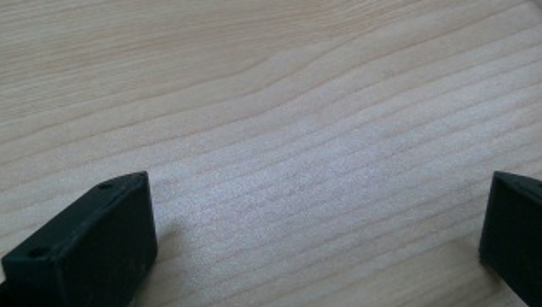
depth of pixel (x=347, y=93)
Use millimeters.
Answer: ~143 mm
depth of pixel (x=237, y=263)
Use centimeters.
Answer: ~11.3 cm
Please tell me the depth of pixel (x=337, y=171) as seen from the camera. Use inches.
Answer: ~5.1 in
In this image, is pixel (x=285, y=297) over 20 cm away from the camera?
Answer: no
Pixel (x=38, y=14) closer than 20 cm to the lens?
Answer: yes
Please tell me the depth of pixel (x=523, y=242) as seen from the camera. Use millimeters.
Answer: ~76 mm
